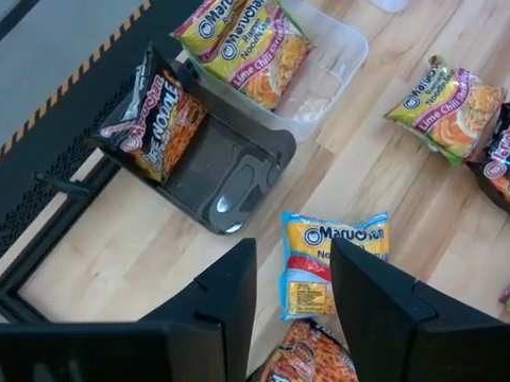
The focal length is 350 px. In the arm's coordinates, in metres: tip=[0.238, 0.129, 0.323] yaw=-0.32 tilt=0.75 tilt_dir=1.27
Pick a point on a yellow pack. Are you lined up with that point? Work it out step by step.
Yellow pack: at (317, 239)
Spot straight below the gripper: (276, 315)
Offset right in the picture ≈ 0.046 m
Offset up in the picture ≈ 0.077 m
Picture right, in the arm's axes = (cos(yaw), sin(yaw)) = (cos(-0.32), sin(-0.32)) = (0.949, -0.315)
Picture up, in the arm's axes = (-sin(yaw), cos(yaw)) = (0.315, 0.949)
Move = offset right × picture right + offset up × picture up = 0.046 × (0.949, -0.315) + 0.077 × (0.315, 0.949) = (0.068, 0.059) m
New position = tip + move = (0.238, 0.129) + (0.068, 0.059) = (0.306, 0.188) m
Distance to move = √(0.068² + 0.059²) = 0.090 m
Lined up (within 0.02 m)? 0.090 ≥ 0.02, so no
